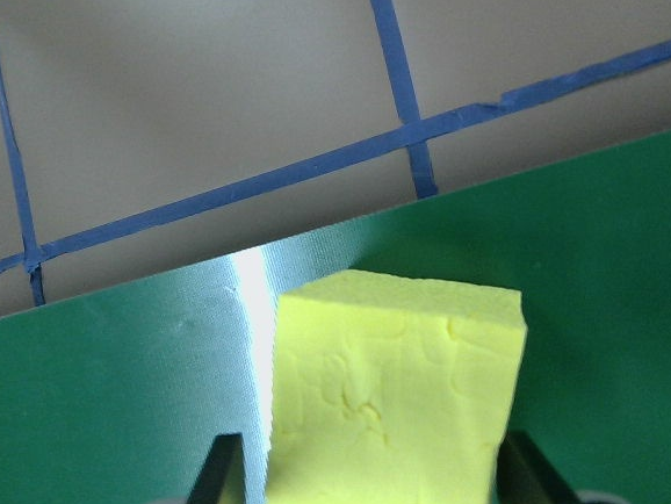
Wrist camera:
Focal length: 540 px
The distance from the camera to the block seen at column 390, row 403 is 136mm.
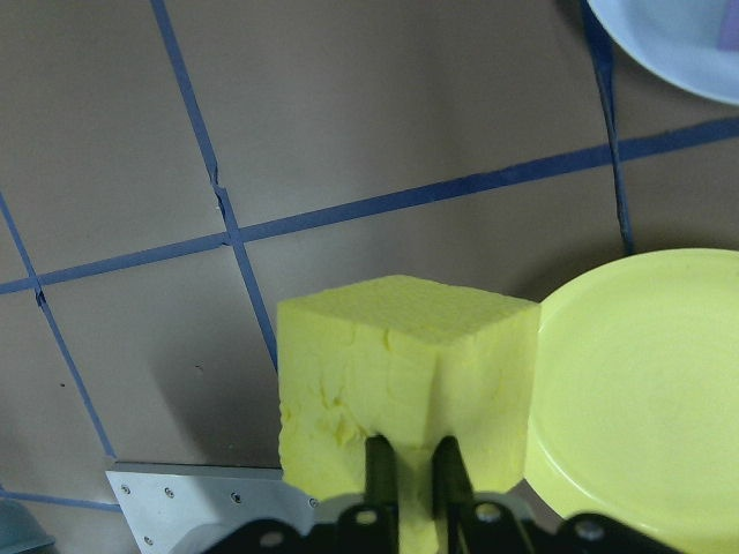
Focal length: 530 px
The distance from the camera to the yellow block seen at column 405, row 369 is 145mm.
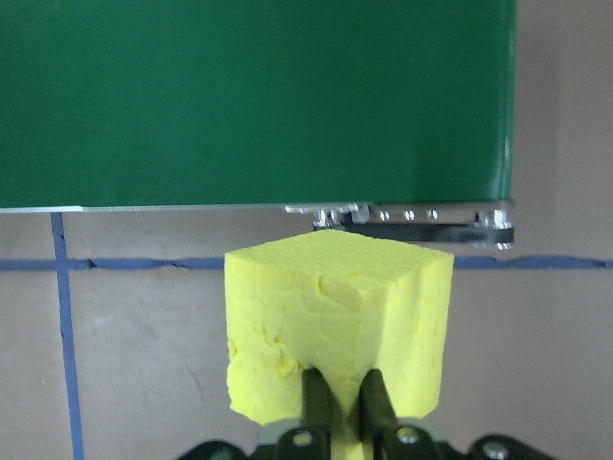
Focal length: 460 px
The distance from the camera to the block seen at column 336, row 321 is 146mm.
